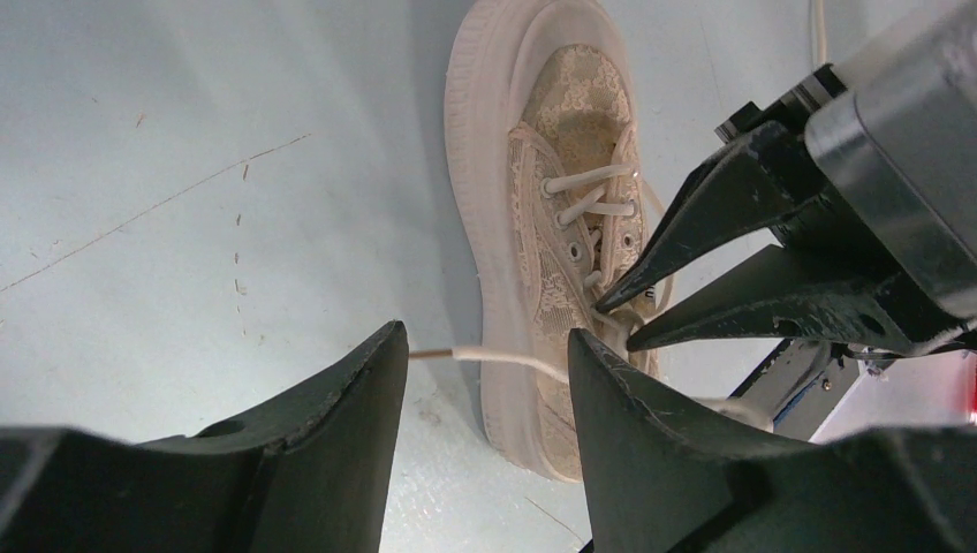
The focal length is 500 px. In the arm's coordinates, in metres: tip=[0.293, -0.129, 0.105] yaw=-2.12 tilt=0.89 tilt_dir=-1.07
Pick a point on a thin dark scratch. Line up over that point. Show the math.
Thin dark scratch: at (303, 137)
Where the gripper would land: (374, 290)
Gap right in the picture ≈ -0.029 m
Gap up in the picture ≈ 0.068 m
Picture right, in the arm's axes = (cos(yaw), sin(yaw)) = (cos(-2.12), sin(-2.12)) = (-0.522, -0.853)
Picture up, in the arm's axes = (-sin(yaw), cos(yaw)) = (0.853, -0.522)
Move = gap right · picture right + gap up · picture up = -0.029 · (-0.522, -0.853) + 0.068 · (0.853, -0.522) = (0.073, -0.011) m
Goal = tip + move = (0.293, -0.129) + (0.073, -0.011) = (0.366, -0.140) m
Distance to move = √(0.073² + (-0.011)²) = 0.074 m
Lined up already (within 0.02 m)? 0.074 ≥ 0.02, so no
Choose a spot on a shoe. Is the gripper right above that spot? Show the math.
Shoe: at (540, 133)
Where the gripper would land: (374, 290)
Gap right in the picture ≈ 0.067 m
Gap up in the picture ≈ 0.071 m
Picture right, in the arm's axes = (cos(yaw), sin(yaw)) = (cos(-2.12), sin(-2.12)) = (-0.522, -0.853)
Picture up, in the arm's axes = (-sin(yaw), cos(yaw)) = (0.853, -0.522)
Move = gap right · picture right + gap up · picture up = 0.067 · (-0.522, -0.853) + 0.071 · (0.853, -0.522) = (0.026, -0.094) m
Goal = tip + move = (0.293, -0.129) + (0.026, -0.094) = (0.319, -0.223) m
Distance to move = √(0.026² + (-0.094)²) = 0.098 m
Lined up (within 0.02 m)? 0.098 ≥ 0.02, so no
